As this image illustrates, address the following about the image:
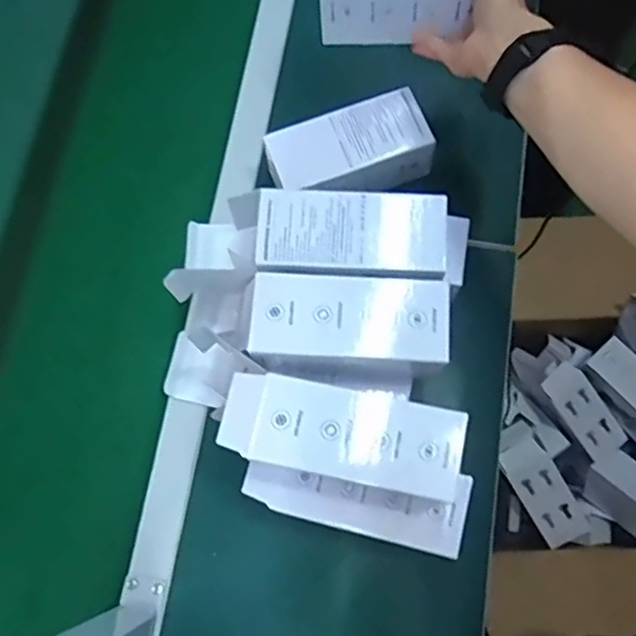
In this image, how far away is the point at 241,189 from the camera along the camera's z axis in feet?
2.24

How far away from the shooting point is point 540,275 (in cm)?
115.9

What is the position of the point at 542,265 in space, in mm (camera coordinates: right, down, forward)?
(418, -98, 1141)

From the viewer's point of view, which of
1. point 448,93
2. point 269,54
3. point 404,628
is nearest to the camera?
point 404,628

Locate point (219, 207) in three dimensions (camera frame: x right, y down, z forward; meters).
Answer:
(-0.110, -0.122, 0.686)

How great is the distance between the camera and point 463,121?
2.189ft

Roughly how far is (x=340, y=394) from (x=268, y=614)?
24.8 centimetres

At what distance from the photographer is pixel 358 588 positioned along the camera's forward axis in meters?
0.59

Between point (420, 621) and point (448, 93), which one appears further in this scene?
point (448, 93)

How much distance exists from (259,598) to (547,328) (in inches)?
26.70

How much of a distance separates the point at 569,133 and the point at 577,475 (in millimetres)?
817

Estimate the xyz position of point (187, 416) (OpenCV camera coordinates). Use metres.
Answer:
(-0.133, 0.100, 0.627)

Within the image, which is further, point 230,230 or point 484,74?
point 230,230

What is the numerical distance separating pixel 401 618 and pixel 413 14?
0.57 m

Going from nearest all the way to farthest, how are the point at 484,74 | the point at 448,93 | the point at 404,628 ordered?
1. the point at 484,74
2. the point at 404,628
3. the point at 448,93

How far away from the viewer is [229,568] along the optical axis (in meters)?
0.59

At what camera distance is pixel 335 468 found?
47.4 centimetres

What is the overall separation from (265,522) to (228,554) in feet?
0.15

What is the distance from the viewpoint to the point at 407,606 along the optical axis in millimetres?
589

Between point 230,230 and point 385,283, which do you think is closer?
point 385,283

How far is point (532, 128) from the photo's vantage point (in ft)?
1.50

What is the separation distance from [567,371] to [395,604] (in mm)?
529

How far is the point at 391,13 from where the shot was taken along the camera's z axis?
0.58m
